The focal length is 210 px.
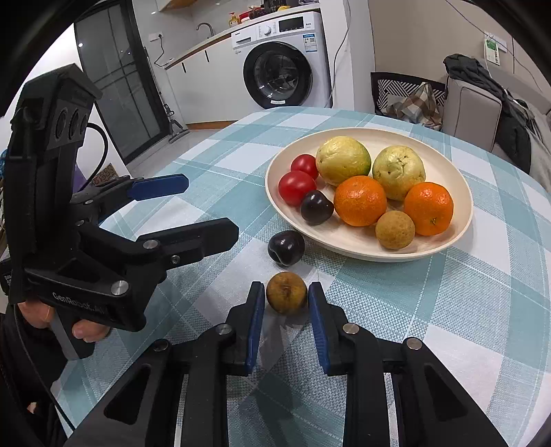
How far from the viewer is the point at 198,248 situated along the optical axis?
9.5 centimetres

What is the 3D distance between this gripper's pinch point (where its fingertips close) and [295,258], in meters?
0.027

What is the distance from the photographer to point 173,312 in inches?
5.60

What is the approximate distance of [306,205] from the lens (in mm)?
158

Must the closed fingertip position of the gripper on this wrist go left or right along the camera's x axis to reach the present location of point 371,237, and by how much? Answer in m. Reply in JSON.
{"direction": "right", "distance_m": 0.065}

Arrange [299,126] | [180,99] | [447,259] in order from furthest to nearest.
[180,99] → [299,126] → [447,259]

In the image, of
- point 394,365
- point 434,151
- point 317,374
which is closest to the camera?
point 394,365

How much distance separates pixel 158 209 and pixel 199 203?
67mm

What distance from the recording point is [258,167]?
0.835 ft

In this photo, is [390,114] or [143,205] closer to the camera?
[143,205]

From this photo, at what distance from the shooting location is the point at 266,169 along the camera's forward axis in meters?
0.248

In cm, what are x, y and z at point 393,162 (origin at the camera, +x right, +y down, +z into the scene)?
(8.3, -5.9, 14.0)

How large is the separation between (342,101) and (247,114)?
2.672 ft

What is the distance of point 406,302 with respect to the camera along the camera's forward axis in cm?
11.8

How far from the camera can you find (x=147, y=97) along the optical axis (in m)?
1.480

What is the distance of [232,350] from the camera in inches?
2.75

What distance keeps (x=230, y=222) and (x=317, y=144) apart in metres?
0.176

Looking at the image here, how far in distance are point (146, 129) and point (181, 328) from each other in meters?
2.417

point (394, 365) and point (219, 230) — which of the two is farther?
point (219, 230)

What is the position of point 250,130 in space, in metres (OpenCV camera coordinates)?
(-0.065, -0.202, 0.356)

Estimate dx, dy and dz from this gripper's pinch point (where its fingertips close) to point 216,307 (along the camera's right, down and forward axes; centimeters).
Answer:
(-5.1, 1.4, 1.1)

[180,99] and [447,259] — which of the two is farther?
[180,99]

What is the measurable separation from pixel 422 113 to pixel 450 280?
1.394 m

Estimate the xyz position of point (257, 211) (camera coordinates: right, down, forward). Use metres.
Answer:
(-0.027, -0.026, 0.200)

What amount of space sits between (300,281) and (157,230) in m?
0.183

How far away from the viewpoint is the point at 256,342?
8.1 cm

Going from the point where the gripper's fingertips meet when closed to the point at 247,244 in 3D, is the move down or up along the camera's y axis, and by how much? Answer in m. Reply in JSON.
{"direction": "up", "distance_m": 0.031}
